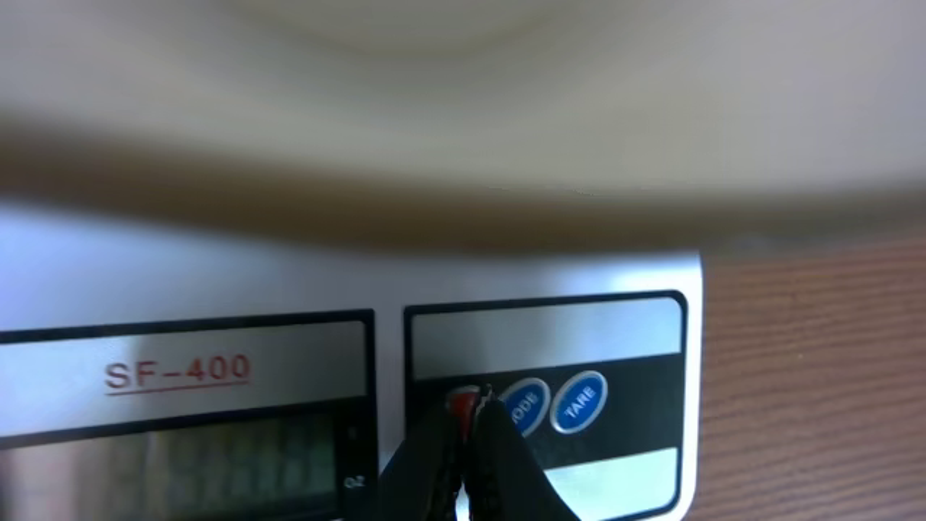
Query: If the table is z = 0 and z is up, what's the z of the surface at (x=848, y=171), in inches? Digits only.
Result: 0
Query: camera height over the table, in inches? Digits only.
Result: 4
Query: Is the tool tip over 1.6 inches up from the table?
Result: No
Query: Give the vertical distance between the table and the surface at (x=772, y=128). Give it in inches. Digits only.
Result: 0
